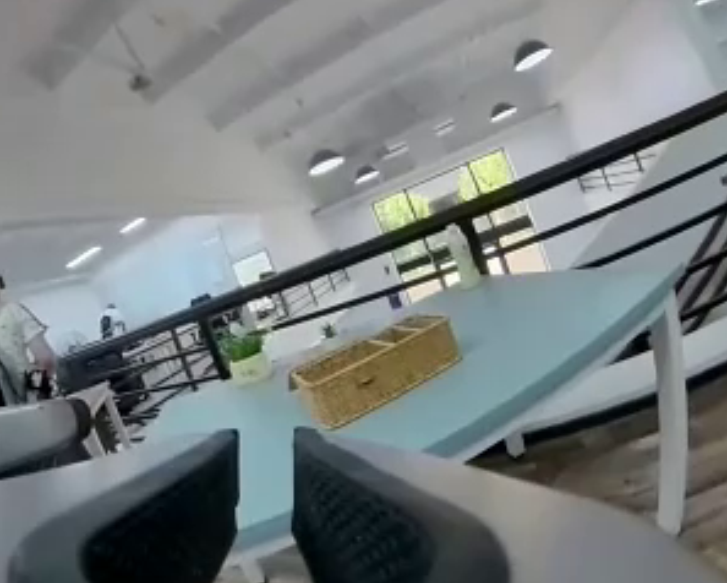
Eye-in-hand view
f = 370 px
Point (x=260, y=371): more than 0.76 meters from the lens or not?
Yep

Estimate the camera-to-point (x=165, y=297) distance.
Estimated at 5.35 meters.

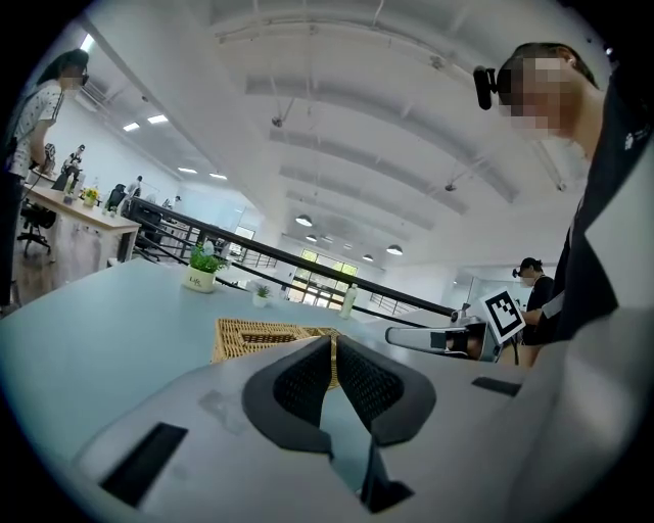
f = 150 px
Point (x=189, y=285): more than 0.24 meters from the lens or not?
Yep

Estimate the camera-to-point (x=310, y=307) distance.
Estimated at 0.86 meters.

